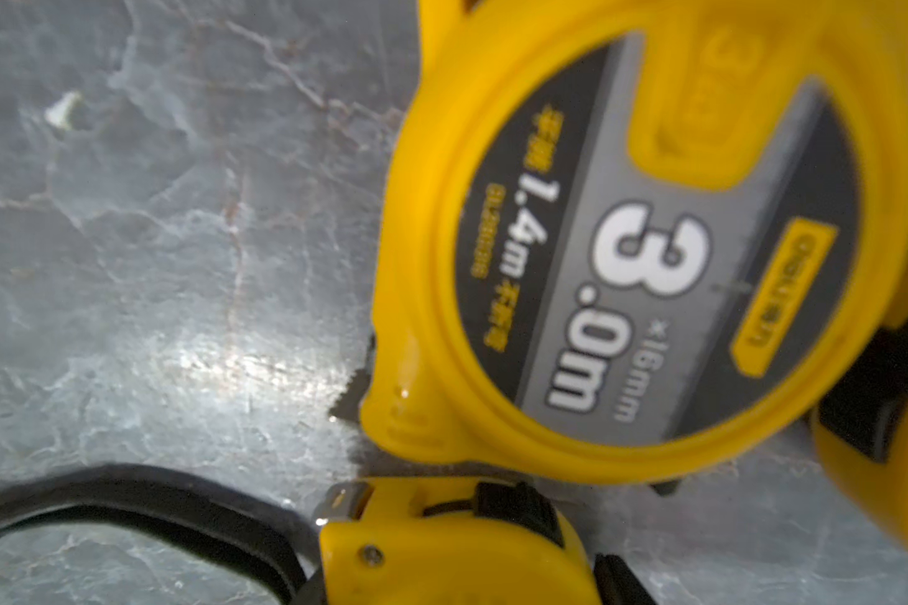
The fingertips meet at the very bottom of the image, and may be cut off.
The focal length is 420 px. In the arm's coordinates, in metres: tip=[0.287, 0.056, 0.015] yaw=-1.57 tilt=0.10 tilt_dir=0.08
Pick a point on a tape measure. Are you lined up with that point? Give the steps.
Tape measure: pixel (649, 216)
Going straight down, the gripper lands at: (471, 593)
Offset right in the image ≈ 0.017 m
Offset up in the image ≈ 0.079 m
Image right, in the arm's axes = (cos(yaw), sin(yaw)) = (cos(-1.57), sin(-1.57)) = (0.001, -1.000)
Image up, in the arm's axes = (-sin(yaw), cos(yaw)) = (1.000, 0.001)
Move = offset right × image right + offset up × image up = 0.017 × (0.001, -1.000) + 0.079 × (1.000, 0.001) = (0.079, -0.017) m
Target = tip + move = (0.287, 0.056) + (0.079, -0.017) = (0.366, 0.039) m
Length of the move = √(0.079² + (-0.017)²) = 0.081 m
Lined up (within 0.02 m)? 0.081 ≥ 0.02, so no
